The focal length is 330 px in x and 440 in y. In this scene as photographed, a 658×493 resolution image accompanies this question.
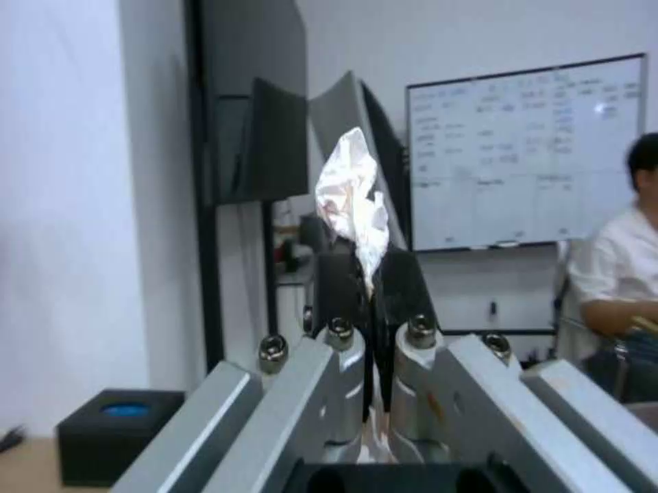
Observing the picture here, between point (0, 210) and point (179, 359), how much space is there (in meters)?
0.459

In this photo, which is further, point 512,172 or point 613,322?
point 512,172

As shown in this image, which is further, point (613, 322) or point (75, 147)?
point (613, 322)

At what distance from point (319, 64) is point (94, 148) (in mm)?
2319

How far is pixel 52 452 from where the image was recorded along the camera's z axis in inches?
29.09

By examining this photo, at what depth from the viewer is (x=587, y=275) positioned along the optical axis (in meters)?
1.584

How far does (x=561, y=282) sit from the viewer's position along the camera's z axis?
176.4 cm

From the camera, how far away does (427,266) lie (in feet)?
9.431

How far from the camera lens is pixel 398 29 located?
8.716ft

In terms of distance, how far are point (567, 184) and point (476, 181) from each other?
71.2 cm

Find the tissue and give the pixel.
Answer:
[353, 196]

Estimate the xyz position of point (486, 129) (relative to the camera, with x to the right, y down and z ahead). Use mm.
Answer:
(1202, -678, 2531)

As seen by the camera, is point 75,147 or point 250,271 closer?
point 75,147

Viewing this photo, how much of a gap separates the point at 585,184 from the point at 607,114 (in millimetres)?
413

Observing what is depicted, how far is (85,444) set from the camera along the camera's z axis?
1.984 ft

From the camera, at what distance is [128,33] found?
2.213 ft

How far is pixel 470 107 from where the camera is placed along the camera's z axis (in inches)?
98.99

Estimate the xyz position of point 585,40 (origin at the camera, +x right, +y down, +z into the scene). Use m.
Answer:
(1.963, -1.193, 2.525)
